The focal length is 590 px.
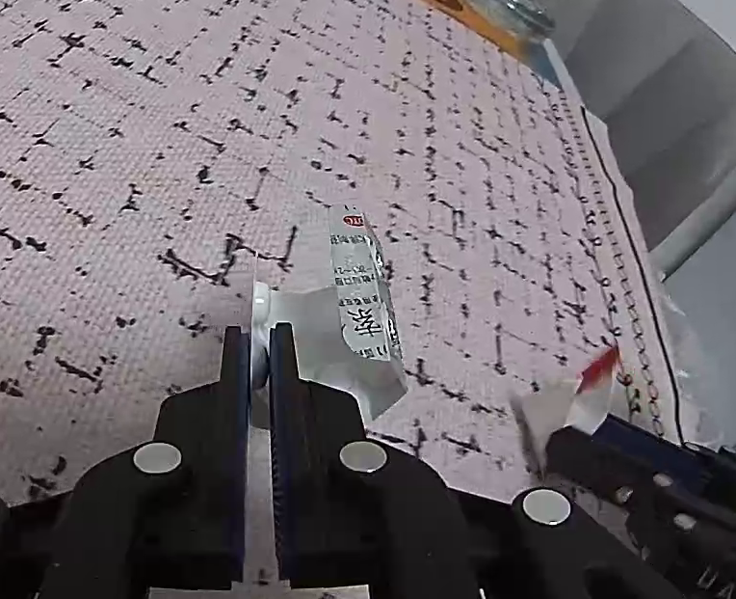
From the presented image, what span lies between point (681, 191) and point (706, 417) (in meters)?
0.540

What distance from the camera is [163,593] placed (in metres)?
0.128

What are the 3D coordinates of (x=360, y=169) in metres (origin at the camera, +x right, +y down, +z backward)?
(-0.003, -0.061, -0.275)

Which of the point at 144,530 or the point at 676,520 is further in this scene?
the point at 676,520

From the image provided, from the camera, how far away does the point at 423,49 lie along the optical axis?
16.38 inches

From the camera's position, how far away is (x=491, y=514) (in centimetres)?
8.1

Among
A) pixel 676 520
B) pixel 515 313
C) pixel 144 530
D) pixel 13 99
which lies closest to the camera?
pixel 144 530

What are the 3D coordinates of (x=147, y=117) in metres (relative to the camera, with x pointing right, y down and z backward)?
(-0.088, -0.072, -0.218)

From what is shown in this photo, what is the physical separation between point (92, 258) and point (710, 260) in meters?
1.352

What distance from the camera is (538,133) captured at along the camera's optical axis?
1.436 ft

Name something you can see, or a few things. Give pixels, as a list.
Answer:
- clear wrapper (364,308)

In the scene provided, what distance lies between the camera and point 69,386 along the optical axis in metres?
0.143

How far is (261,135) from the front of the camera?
0.250m

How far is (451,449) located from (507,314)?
85 mm

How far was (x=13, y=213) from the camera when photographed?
15.9 cm

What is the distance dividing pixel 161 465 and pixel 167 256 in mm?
121

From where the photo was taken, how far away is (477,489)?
20.2 cm

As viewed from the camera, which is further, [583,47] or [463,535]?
[583,47]
